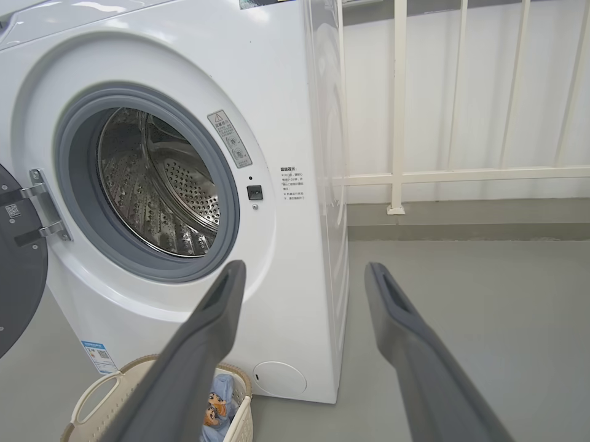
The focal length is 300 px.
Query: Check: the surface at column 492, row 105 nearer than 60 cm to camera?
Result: no
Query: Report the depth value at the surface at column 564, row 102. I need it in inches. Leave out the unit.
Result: 38.6
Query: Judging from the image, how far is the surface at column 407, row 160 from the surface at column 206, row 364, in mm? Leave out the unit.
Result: 1237
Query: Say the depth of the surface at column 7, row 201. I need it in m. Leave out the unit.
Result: 0.466
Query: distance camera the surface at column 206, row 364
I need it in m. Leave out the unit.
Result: 0.067
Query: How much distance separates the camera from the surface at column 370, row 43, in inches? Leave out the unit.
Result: 40.8
